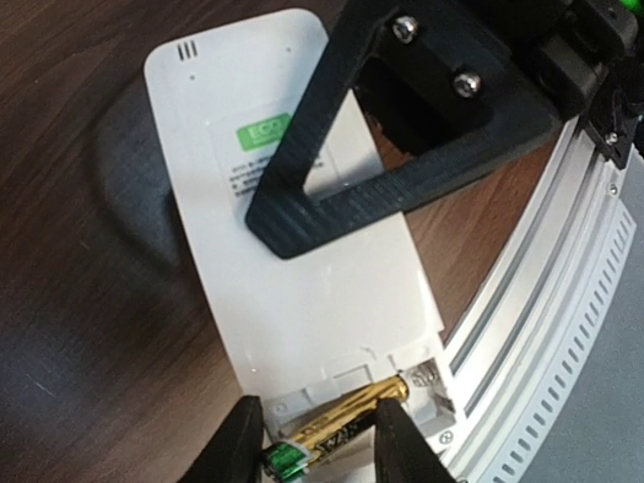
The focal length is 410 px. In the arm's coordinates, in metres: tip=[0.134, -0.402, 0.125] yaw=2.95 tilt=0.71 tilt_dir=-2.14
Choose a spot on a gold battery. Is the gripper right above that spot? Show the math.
Gold battery: pixel (335, 424)
Going straight down, the gripper lands at: (319, 415)
Offset right in the picture: about 0.003 m
Offset up in the picture: about -0.001 m
Picture right, in the arm's axes = (cos(yaw), sin(yaw)) = (cos(2.95), sin(2.95)) = (-0.982, 0.190)
Picture up, in the arm's axes = (-sin(yaw), cos(yaw)) = (-0.190, -0.982)
Move = offset right * picture right + offset up * picture up = 0.003 * (-0.982, 0.190) + (-0.001) * (-0.190, -0.982) = (-0.003, 0.002) m
Goal = tip + move = (0.134, -0.402) + (-0.003, 0.002) = (0.131, -0.400) m
Length of the move = sqrt((-0.003)^2 + 0.002^2) = 0.004 m
Lined up (within 0.02 m)? 0.004 < 0.02, so yes
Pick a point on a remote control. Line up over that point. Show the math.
Remote control: pixel (317, 299)
Going straight down, the gripper lands at: (319, 415)
Offset right in the picture: about -0.001 m
Offset up in the picture: about 0.030 m
Picture right, in the arm's axes = (cos(yaw), sin(yaw)) = (cos(2.95), sin(2.95)) = (-0.982, 0.190)
Picture up, in the arm's axes = (-sin(yaw), cos(yaw)) = (-0.190, -0.982)
Move = offset right * picture right + offset up * picture up = -0.001 * (-0.982, 0.190) + 0.030 * (-0.190, -0.982) = (-0.005, -0.030) m
Goal = tip + move = (0.134, -0.402) + (-0.005, -0.030) = (0.129, -0.432) m
Length of the move = sqrt((-0.005)^2 + (-0.030)^2) = 0.030 m
Lined up before moving (within 0.02 m)? 0.030 >= 0.02, so no
